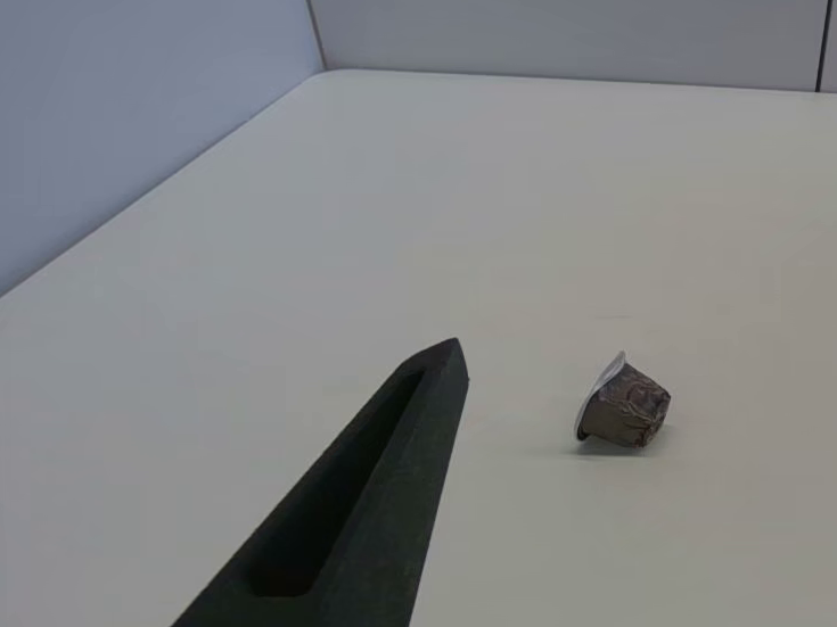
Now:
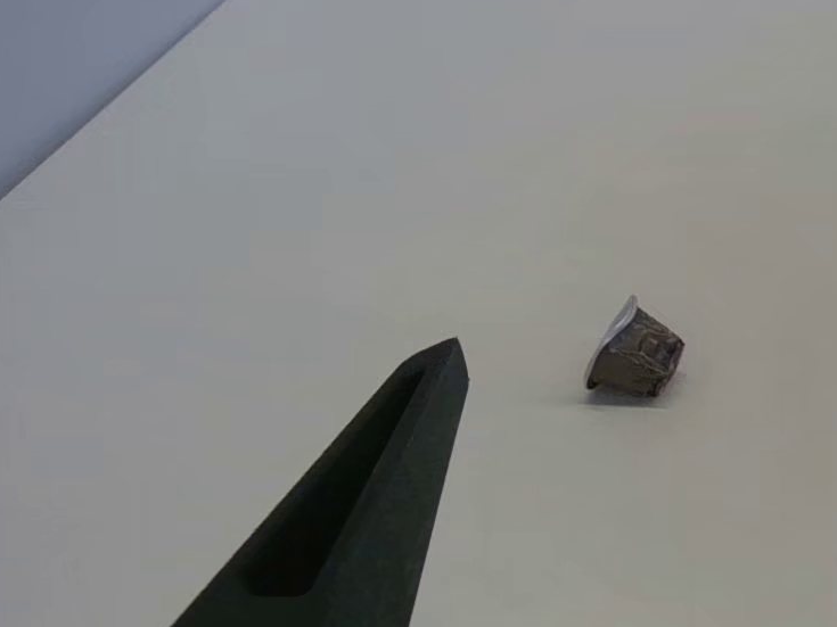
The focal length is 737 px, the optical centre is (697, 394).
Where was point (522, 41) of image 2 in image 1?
[514, 146]
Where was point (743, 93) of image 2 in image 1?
[719, 189]
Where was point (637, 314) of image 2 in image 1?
[625, 368]
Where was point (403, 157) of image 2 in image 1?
[401, 241]
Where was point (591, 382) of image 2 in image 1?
[581, 433]
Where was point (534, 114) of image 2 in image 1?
[525, 206]
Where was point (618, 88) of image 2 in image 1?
[604, 184]
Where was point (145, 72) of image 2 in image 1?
[158, 171]
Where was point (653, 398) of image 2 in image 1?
[641, 448]
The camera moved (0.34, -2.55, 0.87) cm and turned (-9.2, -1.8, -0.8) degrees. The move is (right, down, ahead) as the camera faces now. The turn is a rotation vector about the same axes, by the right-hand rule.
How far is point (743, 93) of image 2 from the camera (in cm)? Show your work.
In image 1: (719, 189)
Lens distortion: small
Corrected for the turn = (719, 189) rotated by (9.2, 1.8, 0.8) degrees = (748, 54)
Shift in y = 54 − 93 = -39 px
Pixels from centre = 54 − 394 = -340 px
Depth = (focal length × move down − pixels from centre × move ahead) ÷ shift = (737 × (-2.55) − (-340) × 0.87) ÷ (-39) = (-1879.35 − (-295.8)) ÷ (-39) = -1583.55 ÷ (-39) = 40.6 cm
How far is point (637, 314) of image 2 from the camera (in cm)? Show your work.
In image 1: (625, 368)
Lens distortion: small
Corrected for the turn = (625, 368) rotated by (9.2, 1.8, 0.8) degrees = (648, 247)
Shift in y = 247 − 314 = -67 px
Pixels from centre = 247 − 394 = -147 px
Depth = (focal length × move down − pixels from centre × move ahead) ÷ shift = (737 × (-2.55) − (-147) × 0.87) ÷ (-67) = (-1879.35 − (-127.89)) ÷ (-67) = -1751.46 ÷ (-67) = 26.1 cm
